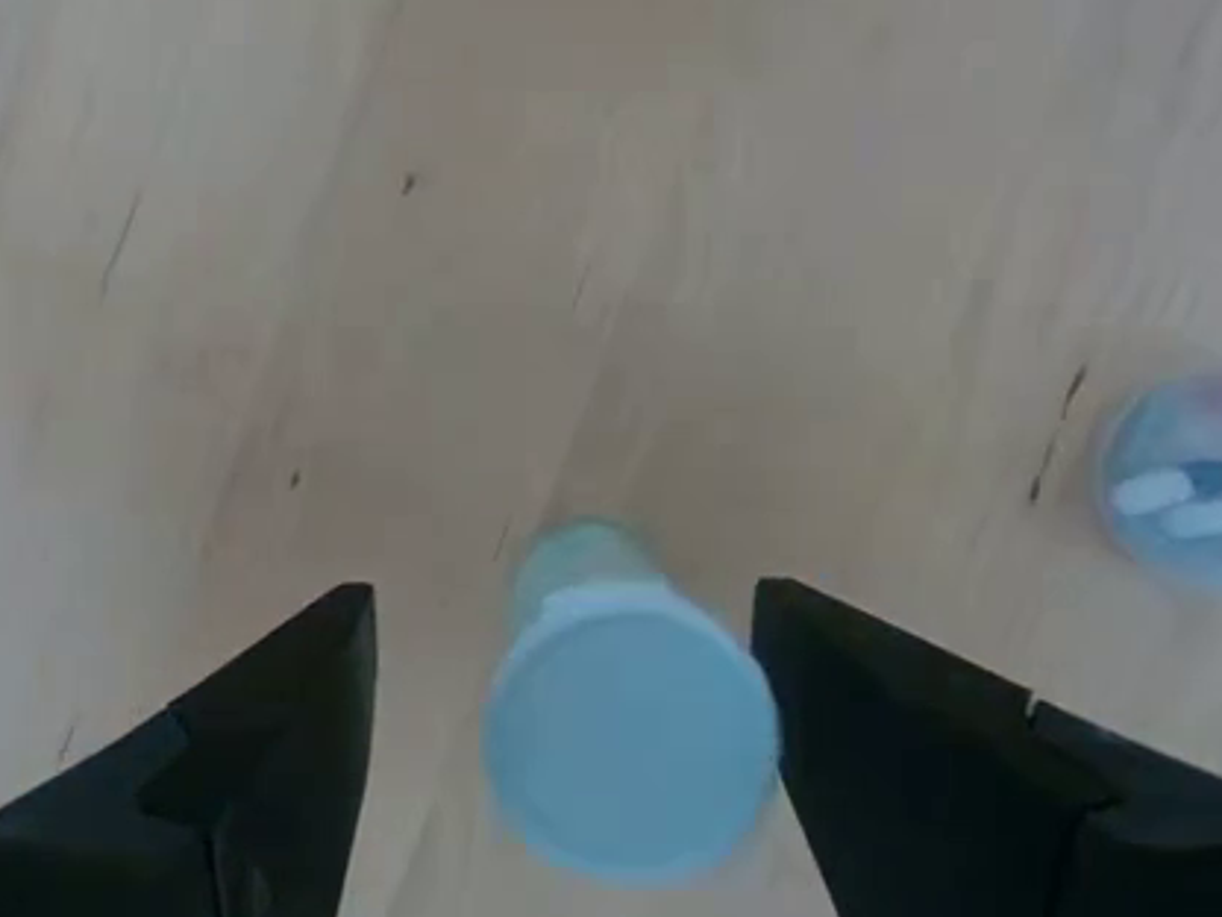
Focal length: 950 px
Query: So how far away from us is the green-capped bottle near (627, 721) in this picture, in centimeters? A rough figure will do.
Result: Estimated at 8 cm.
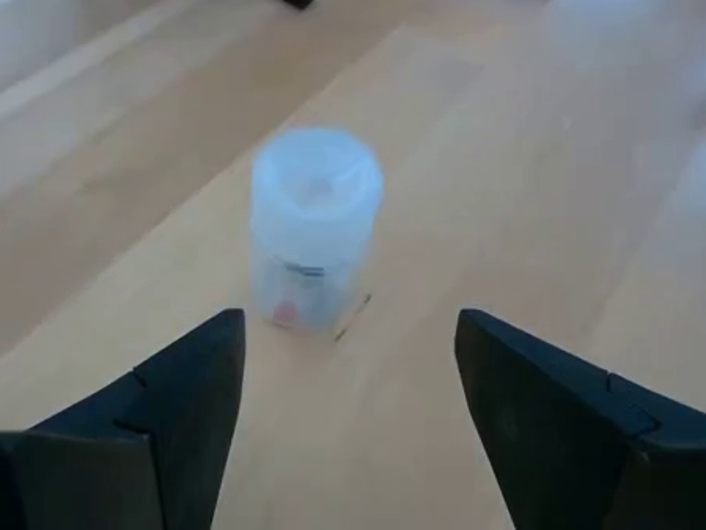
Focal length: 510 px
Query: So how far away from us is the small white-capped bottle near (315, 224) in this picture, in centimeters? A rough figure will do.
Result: Estimated at 12 cm.
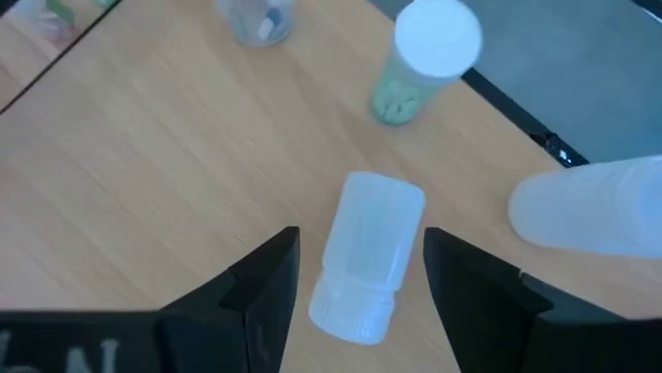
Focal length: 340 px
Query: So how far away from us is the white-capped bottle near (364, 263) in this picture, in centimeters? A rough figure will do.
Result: Estimated at 12 cm.
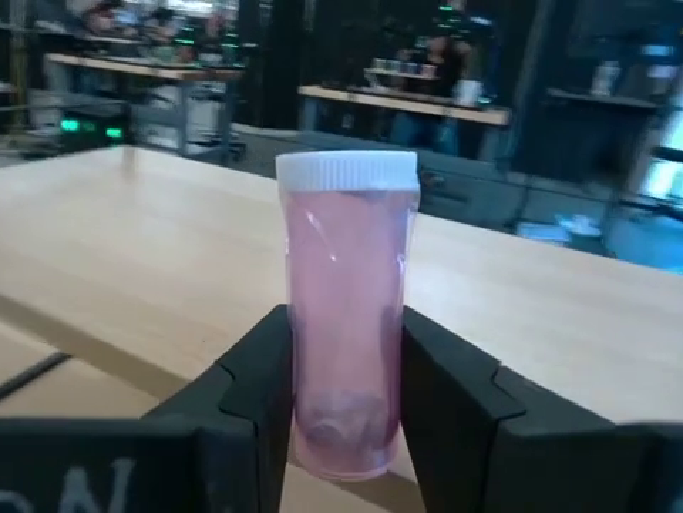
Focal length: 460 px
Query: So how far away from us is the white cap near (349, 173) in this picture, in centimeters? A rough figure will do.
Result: Estimated at 8 cm.
